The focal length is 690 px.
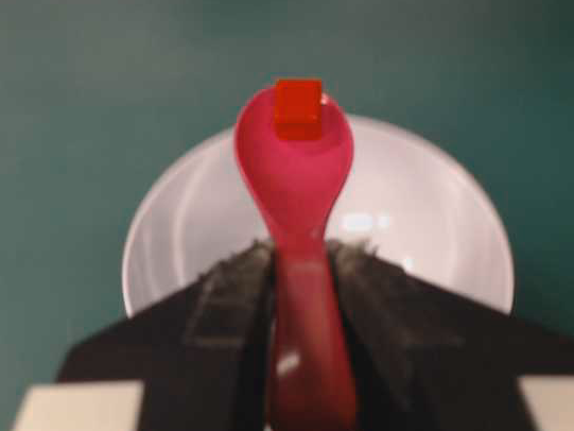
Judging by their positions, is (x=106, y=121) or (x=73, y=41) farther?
(x=73, y=41)

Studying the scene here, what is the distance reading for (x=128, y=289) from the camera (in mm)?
261

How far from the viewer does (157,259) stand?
0.955 ft

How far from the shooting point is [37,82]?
0.447 metres

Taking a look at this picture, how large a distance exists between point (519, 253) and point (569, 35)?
0.190 m

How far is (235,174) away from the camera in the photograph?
12.82 inches

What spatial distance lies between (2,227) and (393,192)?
210 millimetres

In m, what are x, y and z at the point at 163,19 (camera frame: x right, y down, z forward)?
(-0.087, -0.138, 0.487)

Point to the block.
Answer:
[299,109]

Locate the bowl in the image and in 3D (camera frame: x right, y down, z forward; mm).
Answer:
(430, 226), at (65, 5, 316)

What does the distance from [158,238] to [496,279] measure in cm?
14.0

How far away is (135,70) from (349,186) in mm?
194

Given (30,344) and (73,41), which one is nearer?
(30,344)

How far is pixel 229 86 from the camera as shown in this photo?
0.441 m

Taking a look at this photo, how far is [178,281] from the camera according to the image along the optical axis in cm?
29.8

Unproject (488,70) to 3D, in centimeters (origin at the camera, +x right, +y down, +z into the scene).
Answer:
(12.8, -9.2, 44.6)

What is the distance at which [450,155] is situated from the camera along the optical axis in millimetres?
399

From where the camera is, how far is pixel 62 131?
41.7 centimetres

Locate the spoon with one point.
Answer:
(297, 183)
